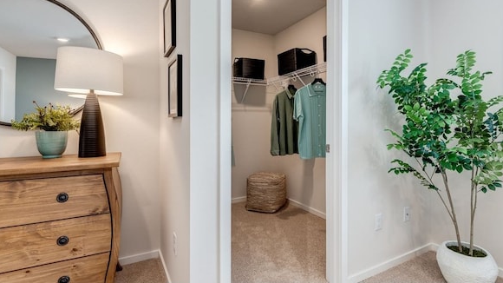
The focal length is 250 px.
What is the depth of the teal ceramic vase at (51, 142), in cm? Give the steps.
Endpoints: (35, 141), (67, 141)
True size ≈ 19.4 cm
Size in pixels = 67 − 35 = 32 px
Distance from the camera = focal length × true size ÷ size in pixels = 250 × 19.4 ÷ 32 = 151.6 cm
